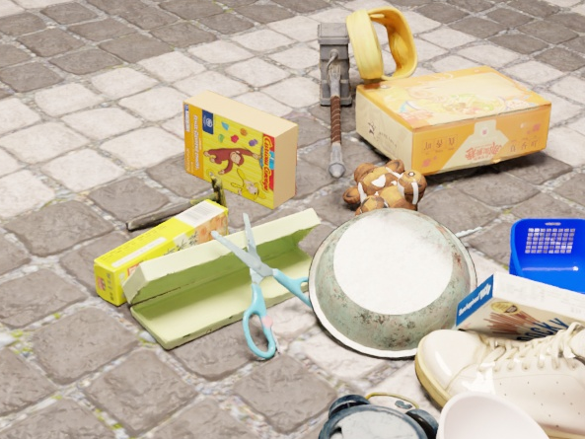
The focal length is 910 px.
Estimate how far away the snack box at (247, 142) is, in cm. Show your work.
Opposite edges: (184, 128), (295, 170)
Physical size across the view ≈ 13.1 cm
Size in pixels = √((295 - 184)² + (170 - 128)²) = 119 px
Distance = focal length × physical size / size in pixels = 910 × 13.1 / 119 = 100.2 cm
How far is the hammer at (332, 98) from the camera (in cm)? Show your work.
Opposite edges: (332, 22), (339, 178)
Physical size across the view ≈ 18.8 cm
Size in pixels = √((339 - 332)² + (178 - 22)²) = 156 px
Distance = focal length × physical size / size in pixels = 910 × 18.8 / 156 = 109.7 cm
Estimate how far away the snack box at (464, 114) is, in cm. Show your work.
Opposite edges: (357, 133), (551, 104)
Physical size across the view ≈ 24.0 cm
Size in pixels = √((551 - 357)² + (133 - 104)²) = 196 px
Distance = focal length × physical size / size in pixels = 910 × 24.0 / 196 = 111.4 cm
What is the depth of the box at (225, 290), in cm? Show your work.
Opposite edges: (123, 288), (320, 222)
Physical size across the view ≈ 19.4 cm
Size in pixels = √((320 - 123)² + (288 - 222)²) = 208 px
Distance = focal length × physical size / size in pixels = 910 × 19.4 / 208 = 84.9 cm
